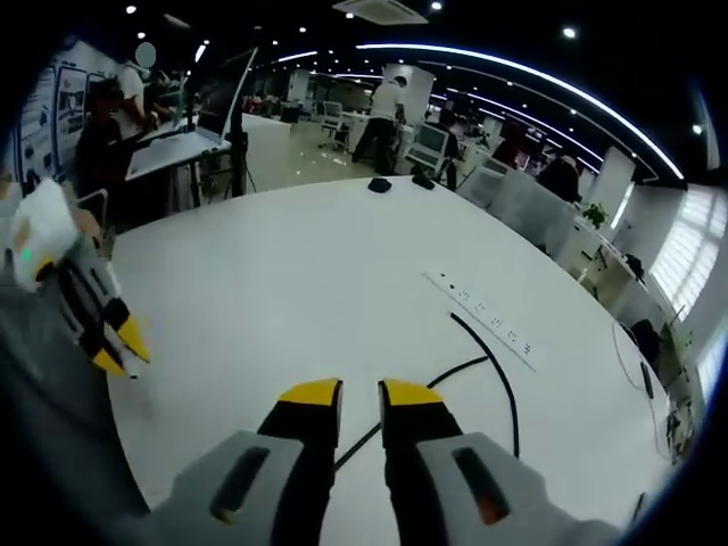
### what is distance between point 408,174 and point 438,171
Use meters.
0.79

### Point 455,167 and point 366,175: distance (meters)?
1.26

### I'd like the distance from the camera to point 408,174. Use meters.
3.28

